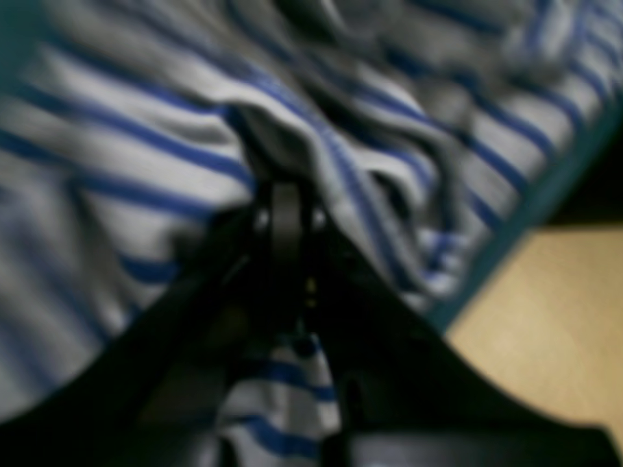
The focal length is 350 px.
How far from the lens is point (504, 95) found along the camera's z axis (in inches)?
6.10

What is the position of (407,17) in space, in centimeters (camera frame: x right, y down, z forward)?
(3.9, -8.8, 14.7)

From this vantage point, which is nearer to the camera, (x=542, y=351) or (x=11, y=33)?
(x=11, y=33)

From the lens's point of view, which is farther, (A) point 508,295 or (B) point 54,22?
(A) point 508,295

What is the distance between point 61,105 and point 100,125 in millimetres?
16

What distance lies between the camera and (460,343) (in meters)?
1.045

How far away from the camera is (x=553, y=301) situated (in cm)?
111.4

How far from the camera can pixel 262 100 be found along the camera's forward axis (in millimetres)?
131

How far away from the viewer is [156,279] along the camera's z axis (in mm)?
125

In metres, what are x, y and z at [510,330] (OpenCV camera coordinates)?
(0.585, 0.288, 1.081)

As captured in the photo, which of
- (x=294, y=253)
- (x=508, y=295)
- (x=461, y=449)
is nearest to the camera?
(x=461, y=449)

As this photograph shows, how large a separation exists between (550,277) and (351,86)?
47.77 inches

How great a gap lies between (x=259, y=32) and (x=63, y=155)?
0.088 metres

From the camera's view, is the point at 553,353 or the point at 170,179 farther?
the point at 553,353

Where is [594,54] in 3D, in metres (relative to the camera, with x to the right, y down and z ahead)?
(0.122, -0.078, 0.161)

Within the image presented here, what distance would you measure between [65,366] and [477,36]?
0.207m

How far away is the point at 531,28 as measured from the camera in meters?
0.153

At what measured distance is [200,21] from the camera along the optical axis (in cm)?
13.3

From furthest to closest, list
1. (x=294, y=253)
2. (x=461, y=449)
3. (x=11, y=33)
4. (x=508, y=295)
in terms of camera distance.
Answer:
1. (x=508, y=295)
2. (x=11, y=33)
3. (x=294, y=253)
4. (x=461, y=449)

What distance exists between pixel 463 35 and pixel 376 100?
0.152 feet

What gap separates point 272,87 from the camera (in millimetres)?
134

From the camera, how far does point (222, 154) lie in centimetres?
13.2

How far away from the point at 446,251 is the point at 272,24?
0.375 feet
